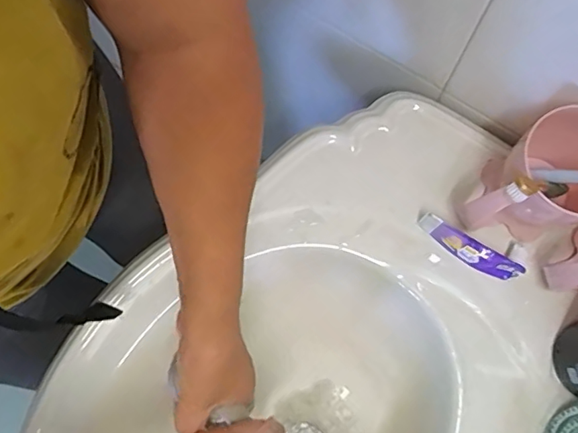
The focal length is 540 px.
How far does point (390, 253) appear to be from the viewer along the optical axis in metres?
0.523

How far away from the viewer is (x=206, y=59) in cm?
28.9

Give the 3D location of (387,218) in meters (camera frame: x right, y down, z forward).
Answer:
(0.098, 0.002, 0.531)

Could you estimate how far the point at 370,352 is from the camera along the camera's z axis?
23.59 inches

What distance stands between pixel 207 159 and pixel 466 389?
1.123 feet

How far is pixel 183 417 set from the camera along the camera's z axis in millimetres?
403

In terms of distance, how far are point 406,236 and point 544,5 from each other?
23.2 cm

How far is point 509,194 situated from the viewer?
1.221ft

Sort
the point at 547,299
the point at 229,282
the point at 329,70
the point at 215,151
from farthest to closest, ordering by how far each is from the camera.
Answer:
the point at 329,70 > the point at 547,299 > the point at 229,282 > the point at 215,151

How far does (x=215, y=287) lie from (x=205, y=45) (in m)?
0.165

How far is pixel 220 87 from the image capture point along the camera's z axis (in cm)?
30.1

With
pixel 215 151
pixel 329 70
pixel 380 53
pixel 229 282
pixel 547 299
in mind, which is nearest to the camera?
pixel 215 151

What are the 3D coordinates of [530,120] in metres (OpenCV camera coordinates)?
(0.231, -0.092, 0.512)

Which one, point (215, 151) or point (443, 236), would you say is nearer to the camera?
point (215, 151)

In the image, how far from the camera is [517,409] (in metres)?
0.491

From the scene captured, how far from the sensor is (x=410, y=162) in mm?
540

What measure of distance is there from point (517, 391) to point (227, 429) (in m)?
0.271

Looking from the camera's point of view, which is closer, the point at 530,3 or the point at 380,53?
the point at 530,3

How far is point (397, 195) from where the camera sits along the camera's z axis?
0.536 m

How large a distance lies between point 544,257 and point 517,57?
195 mm

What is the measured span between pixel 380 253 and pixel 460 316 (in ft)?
0.315

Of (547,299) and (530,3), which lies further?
(547,299)

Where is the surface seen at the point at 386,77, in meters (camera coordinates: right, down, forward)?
(0.110, -0.158, 0.606)
